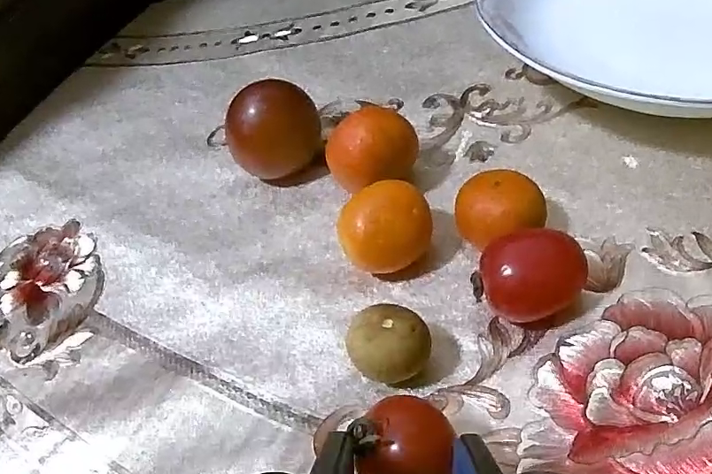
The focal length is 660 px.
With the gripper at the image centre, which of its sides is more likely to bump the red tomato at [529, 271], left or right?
right
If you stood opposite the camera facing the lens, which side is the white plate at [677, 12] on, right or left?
left
